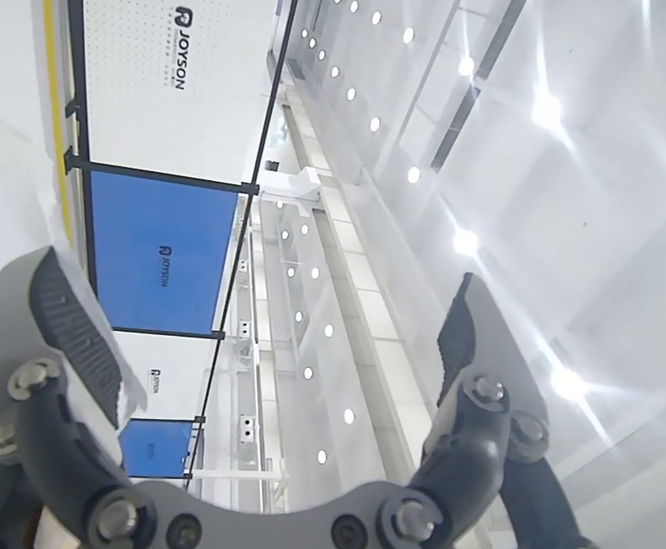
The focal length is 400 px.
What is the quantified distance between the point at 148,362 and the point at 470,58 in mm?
8423

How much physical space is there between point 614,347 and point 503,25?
595.4 cm

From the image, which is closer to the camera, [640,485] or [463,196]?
[640,485]

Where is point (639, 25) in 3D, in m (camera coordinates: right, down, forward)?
(4.233, -3.420, 5.581)

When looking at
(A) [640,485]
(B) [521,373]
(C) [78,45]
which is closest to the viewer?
(B) [521,373]

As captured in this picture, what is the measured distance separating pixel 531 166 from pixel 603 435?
4.28 m

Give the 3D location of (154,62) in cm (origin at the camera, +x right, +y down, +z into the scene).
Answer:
(-91.6, -110.8, 186.0)

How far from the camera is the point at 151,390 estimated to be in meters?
3.44

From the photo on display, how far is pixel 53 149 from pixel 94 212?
55.3 centimetres

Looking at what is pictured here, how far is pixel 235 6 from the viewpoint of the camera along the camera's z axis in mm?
1801

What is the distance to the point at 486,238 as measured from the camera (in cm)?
790.1

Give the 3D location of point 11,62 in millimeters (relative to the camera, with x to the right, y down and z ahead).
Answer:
(-1281, -856, 1317)

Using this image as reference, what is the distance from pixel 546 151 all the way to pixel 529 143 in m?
0.35

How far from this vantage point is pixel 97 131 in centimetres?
200.0

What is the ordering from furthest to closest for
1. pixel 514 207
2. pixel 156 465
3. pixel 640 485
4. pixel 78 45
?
pixel 514 207 > pixel 640 485 > pixel 156 465 > pixel 78 45

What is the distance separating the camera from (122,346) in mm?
3050

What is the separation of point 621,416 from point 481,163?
475.5cm

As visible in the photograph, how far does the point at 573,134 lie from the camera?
6.51 meters

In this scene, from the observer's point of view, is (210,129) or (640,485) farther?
(640,485)

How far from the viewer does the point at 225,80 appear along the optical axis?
200.2 cm

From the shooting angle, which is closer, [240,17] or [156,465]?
[240,17]

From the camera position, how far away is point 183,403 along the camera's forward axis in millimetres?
3646

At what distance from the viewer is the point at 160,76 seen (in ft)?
6.26
